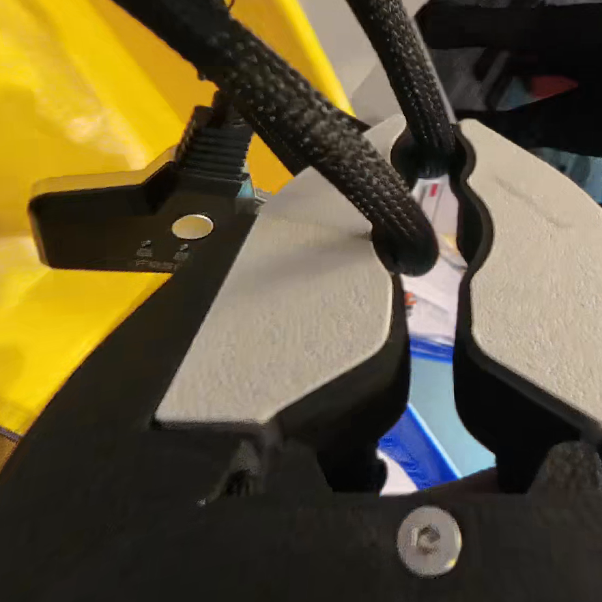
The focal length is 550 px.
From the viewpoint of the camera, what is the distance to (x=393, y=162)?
0.107 meters

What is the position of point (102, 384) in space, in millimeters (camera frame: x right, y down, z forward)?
(-23, 8, 80)

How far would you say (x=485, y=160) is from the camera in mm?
101

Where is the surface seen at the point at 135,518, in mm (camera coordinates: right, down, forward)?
(-15, 20, 68)

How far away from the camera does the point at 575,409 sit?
0.210 feet

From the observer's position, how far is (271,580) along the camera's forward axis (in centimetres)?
5.7

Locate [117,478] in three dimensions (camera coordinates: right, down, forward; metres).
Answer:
(-0.018, 0.017, 0.072)

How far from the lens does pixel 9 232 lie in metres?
0.252

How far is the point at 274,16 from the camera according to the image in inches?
7.44

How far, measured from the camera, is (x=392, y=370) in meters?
0.079

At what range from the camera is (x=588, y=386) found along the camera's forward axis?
0.215 feet

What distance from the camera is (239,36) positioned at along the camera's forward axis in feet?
0.214
